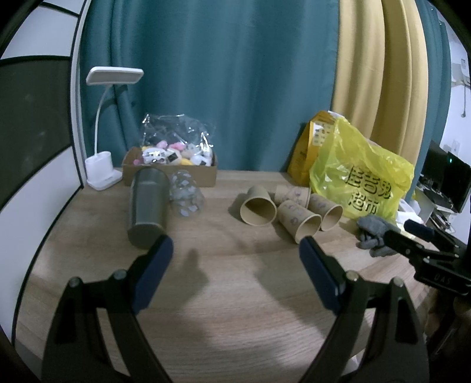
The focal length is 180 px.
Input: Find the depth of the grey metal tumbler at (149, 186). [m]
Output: 0.310m
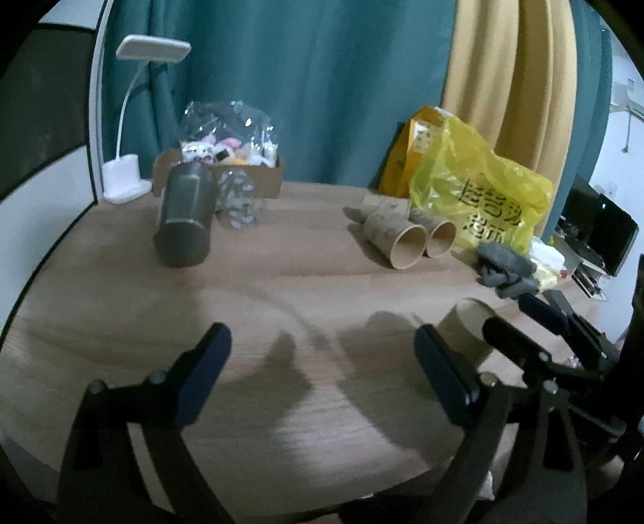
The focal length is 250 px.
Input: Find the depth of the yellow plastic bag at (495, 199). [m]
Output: 0.427m
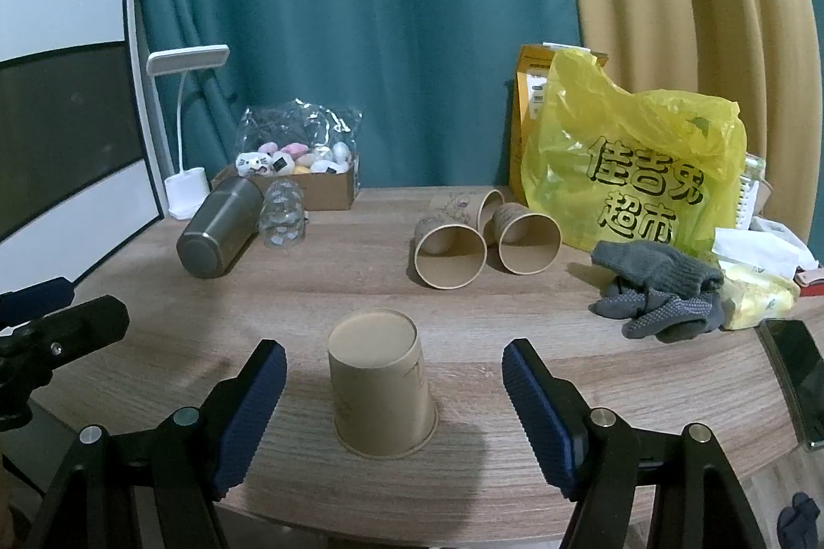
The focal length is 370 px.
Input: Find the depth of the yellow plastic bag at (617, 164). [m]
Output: 0.398m
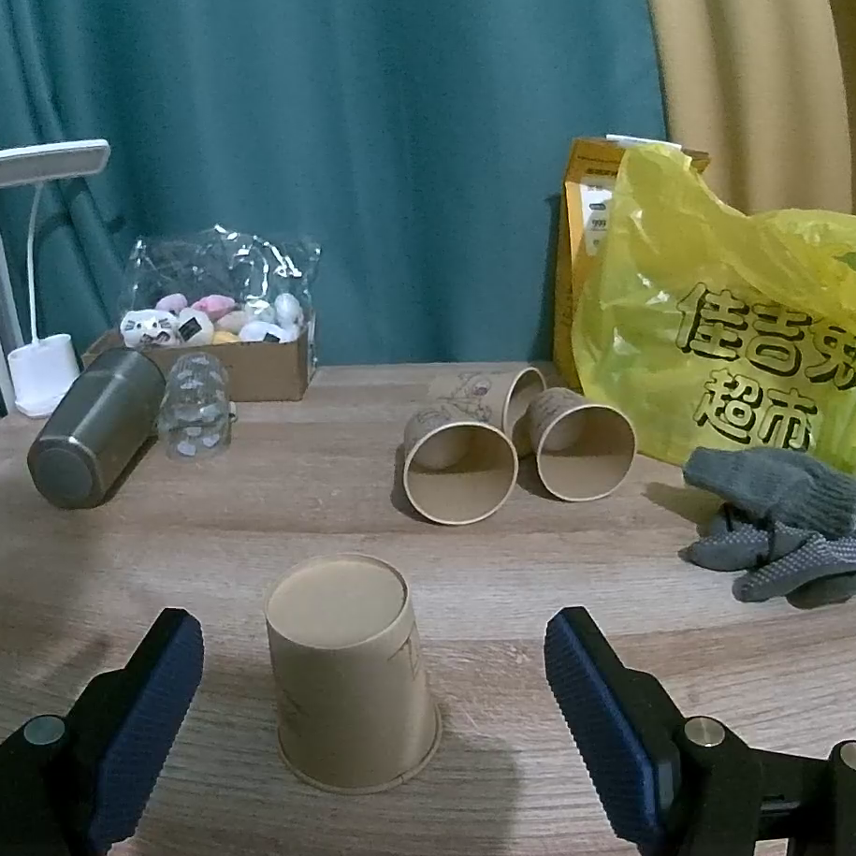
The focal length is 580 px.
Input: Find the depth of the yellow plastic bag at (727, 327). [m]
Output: 0.397m
